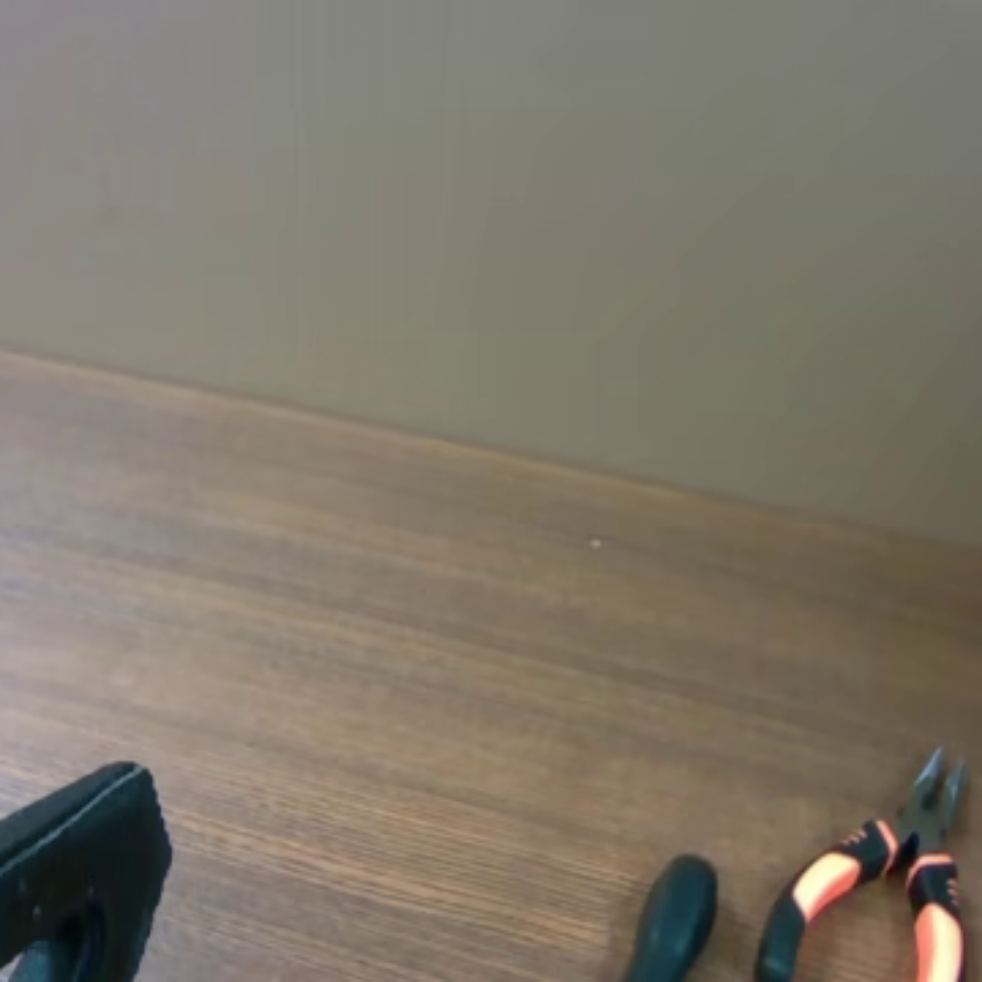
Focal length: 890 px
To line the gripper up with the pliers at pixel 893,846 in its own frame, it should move 11.4 cm right and 19.3 cm down.
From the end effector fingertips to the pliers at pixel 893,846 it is 28.6 cm.
